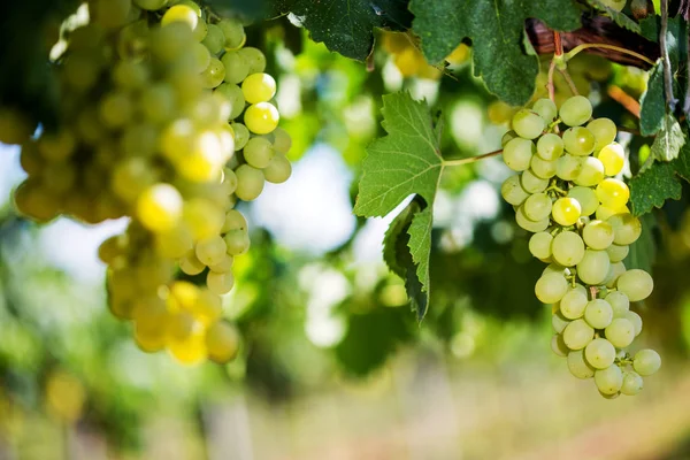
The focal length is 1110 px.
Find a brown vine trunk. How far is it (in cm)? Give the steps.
Location: (595, 37)
Edge pixels: (527, 30), (658, 48)
Span in the image = √((658 − 527)² + (48 − 30)²) = 132 px
True span ≈ 7.1 cm
Distance = focal length × true span / span in the image = 1110 × 7.1 / 132 = 59.7 cm
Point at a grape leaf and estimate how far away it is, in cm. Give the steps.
Location: (653, 102)
Edge pixels: (649, 135), (659, 60)
Span in the image = √((659 − 649)² + (135 − 60)²) = 76 px
True span ≈ 3.8 cm
Distance = focal length × true span / span in the image = 1110 × 3.8 / 76 = 55.5 cm
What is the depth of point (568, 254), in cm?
54.8
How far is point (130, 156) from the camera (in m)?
0.42
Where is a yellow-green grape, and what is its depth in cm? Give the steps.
Location: (159, 207)
Edge pixels: (150, 229), (169, 184)
Span in the image = √((169 − 150)² + (229 − 184)²) = 49 px
True span ≈ 1.8 cm
Distance = focal length × true span / span in the image = 1110 × 1.8 / 49 = 40.8 cm
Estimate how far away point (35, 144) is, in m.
0.45
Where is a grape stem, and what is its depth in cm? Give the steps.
Location: (470, 159)
Edge pixels: (443, 165), (501, 152)
Span in the image = √((501 − 443)² + (165 − 152)²) = 59 px
True span ≈ 3.4 cm
Distance = focal length × true span / span in the image = 1110 × 3.4 / 59 = 64.0 cm
